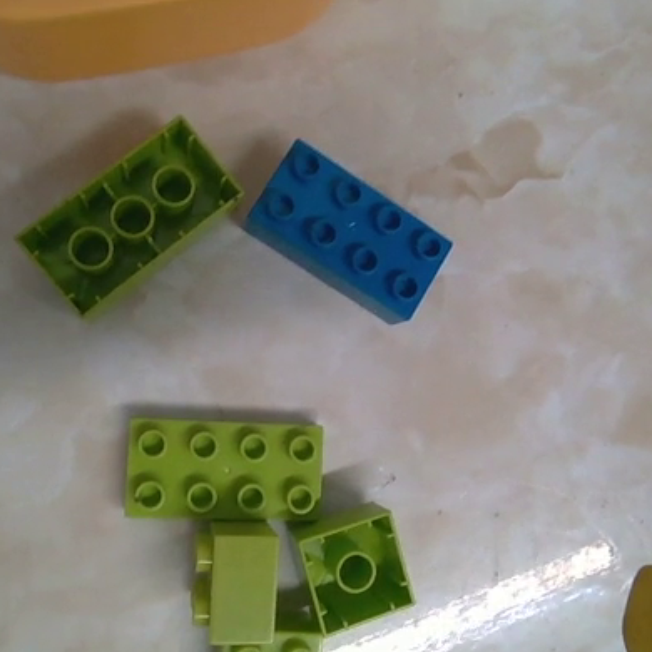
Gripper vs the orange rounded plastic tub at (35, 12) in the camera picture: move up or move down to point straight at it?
up

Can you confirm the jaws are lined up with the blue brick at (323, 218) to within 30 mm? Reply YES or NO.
YES

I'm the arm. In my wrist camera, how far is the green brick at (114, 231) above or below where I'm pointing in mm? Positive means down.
-16

